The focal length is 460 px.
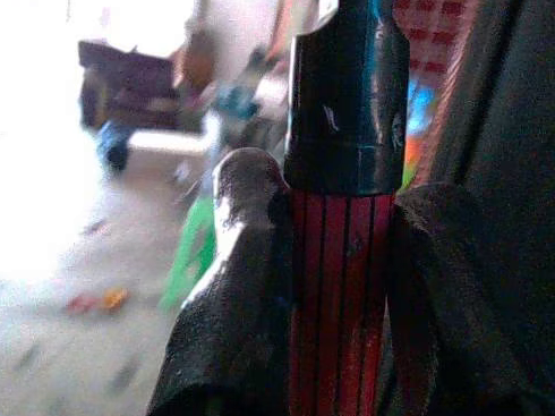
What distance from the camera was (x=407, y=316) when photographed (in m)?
0.076

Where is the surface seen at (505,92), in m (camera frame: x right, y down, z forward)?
(0.431, -0.218, 0.835)

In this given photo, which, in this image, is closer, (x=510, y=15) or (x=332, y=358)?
(x=332, y=358)

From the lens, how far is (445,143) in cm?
81.4

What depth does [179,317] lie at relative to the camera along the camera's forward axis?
0.067 metres

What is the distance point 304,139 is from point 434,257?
29 mm

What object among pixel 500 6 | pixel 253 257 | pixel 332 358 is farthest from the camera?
pixel 500 6

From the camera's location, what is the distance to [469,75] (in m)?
0.804

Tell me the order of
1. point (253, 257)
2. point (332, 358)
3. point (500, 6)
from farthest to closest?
point (500, 6)
point (332, 358)
point (253, 257)

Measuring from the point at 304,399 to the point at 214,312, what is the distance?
4.4cm

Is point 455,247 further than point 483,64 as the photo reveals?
No

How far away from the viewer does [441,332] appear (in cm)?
6.1

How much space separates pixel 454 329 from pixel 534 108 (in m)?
0.928

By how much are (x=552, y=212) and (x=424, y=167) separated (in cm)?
28.8

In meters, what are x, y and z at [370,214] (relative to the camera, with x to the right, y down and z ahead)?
(0.017, 0.001, 0.082)

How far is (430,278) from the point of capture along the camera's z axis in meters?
0.068

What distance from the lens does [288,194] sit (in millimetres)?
88

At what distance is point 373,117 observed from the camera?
0.252 ft

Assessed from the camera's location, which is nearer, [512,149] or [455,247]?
[455,247]

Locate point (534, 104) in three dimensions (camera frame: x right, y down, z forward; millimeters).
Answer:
(487, -195, 836)

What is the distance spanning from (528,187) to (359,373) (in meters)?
0.910

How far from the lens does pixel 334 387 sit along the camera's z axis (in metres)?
0.094
